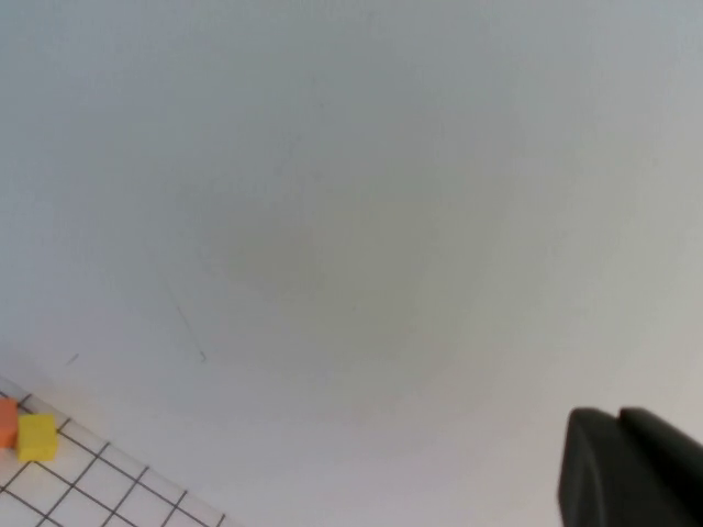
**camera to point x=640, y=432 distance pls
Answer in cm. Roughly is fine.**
10 cm

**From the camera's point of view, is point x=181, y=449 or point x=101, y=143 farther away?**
point x=181, y=449

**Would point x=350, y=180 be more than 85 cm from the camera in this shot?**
no

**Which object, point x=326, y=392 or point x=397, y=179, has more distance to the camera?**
point x=326, y=392

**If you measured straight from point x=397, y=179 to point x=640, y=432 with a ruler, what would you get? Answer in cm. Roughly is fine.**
35 cm

